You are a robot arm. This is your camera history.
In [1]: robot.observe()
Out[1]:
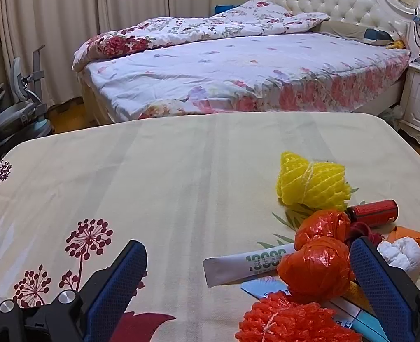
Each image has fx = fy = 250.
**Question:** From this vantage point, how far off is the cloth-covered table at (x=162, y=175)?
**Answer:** 12.0 in.

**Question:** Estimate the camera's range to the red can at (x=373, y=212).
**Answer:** 7.6 in.

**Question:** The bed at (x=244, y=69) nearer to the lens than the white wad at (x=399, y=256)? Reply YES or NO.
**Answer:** NO.

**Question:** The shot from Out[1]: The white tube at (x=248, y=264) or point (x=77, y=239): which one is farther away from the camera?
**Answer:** Point (x=77, y=239).

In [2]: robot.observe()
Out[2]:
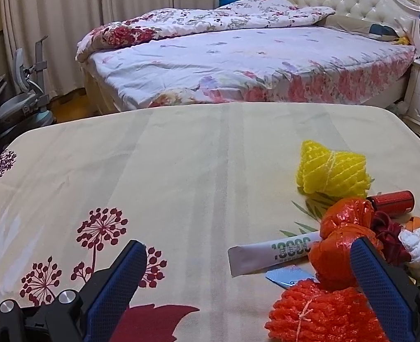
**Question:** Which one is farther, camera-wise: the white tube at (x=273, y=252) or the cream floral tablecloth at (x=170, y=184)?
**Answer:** The cream floral tablecloth.

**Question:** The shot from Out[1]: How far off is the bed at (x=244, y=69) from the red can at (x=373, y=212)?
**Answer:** 23.7 in.

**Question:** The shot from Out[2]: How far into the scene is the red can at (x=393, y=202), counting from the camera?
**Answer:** 7.5 in.

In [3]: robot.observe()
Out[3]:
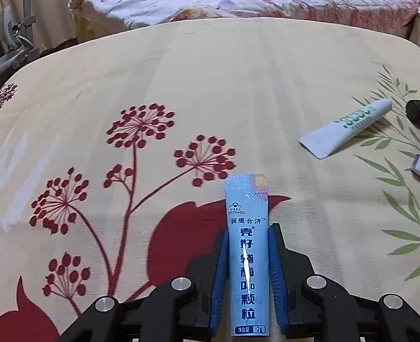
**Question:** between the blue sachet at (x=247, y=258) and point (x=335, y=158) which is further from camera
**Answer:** Point (x=335, y=158).

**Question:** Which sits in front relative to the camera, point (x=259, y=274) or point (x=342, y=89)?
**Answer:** Point (x=259, y=274).

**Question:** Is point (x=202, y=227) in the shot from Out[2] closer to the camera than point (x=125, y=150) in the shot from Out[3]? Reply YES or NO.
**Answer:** NO.

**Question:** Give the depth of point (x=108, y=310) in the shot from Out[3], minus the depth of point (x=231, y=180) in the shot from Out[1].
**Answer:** -8.7 in.

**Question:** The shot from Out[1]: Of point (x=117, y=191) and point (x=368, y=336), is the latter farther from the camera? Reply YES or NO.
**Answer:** NO.

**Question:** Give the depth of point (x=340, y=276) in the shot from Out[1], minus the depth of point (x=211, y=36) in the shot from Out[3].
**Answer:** -6.9 in.

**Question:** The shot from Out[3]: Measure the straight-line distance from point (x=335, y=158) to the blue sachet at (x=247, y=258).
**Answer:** 3.8 in.

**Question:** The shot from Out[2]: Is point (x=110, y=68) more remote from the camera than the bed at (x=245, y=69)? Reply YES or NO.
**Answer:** YES.

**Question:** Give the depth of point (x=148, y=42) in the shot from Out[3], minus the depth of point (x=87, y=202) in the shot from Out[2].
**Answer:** 1.8 in.

